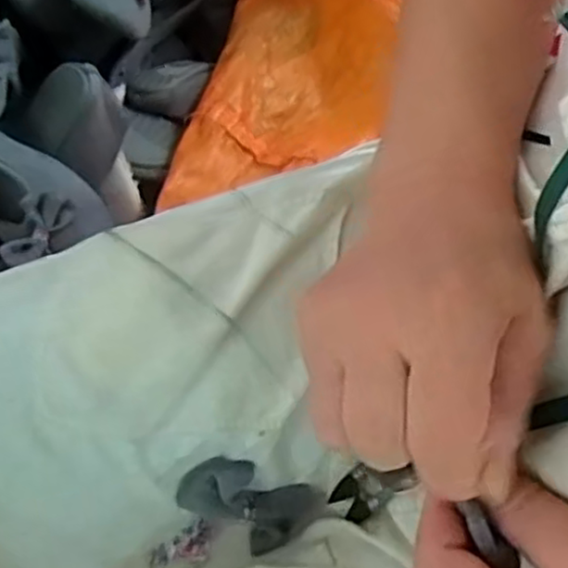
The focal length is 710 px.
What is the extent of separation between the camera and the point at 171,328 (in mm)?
351

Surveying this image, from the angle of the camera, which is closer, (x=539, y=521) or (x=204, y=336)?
(x=539, y=521)

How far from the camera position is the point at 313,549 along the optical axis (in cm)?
39.8

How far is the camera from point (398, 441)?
0.733ft

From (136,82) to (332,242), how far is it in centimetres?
44.4

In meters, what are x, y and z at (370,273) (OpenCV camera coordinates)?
(0.030, -0.004, 0.253)

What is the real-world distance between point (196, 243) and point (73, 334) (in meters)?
0.081

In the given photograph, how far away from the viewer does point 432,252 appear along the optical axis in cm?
24.4

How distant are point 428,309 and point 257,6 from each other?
26.23 inches

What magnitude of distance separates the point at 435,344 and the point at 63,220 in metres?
0.444

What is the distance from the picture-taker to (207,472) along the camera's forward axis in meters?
0.385

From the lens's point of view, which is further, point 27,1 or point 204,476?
point 27,1

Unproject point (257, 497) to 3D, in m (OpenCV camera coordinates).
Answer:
(-0.015, 0.118, 0.408)

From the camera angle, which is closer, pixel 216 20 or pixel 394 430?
pixel 394 430

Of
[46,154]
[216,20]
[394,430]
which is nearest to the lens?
[394,430]

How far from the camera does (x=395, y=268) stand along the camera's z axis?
248mm

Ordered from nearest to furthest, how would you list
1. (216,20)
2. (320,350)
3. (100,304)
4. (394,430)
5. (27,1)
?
(394,430) → (320,350) → (100,304) → (27,1) → (216,20)

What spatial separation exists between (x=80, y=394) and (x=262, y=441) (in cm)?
9.6

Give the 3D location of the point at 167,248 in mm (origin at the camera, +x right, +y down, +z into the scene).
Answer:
(-62, -19, 378)

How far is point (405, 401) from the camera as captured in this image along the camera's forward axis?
0.224 m

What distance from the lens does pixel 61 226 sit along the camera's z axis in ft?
1.948

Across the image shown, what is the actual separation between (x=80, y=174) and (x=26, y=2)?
0.212m

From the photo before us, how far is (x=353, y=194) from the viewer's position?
39.5 cm
